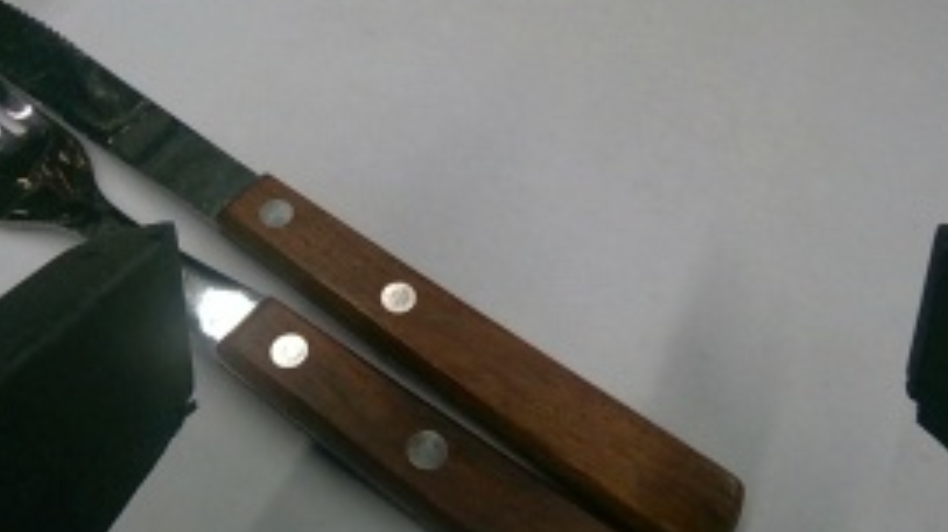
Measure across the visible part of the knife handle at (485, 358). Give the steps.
Actual size ≈ 1.4 cm
Endpoints: (456, 404), (504, 331)
Size in pixels = √((504 − 456)² + (404 − 331)²) = 87 px
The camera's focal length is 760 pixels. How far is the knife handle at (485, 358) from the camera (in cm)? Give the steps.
Depth = focal length × actual size ÷ size in pixels = 760 × 1.4 ÷ 87 = 12.2 cm
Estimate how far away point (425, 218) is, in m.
0.148
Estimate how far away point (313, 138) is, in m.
0.157
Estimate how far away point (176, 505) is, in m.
0.112
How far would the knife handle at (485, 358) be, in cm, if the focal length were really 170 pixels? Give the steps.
Depth = focal length × actual size ÷ size in pixels = 170 × 1.4 ÷ 87 = 2.7 cm
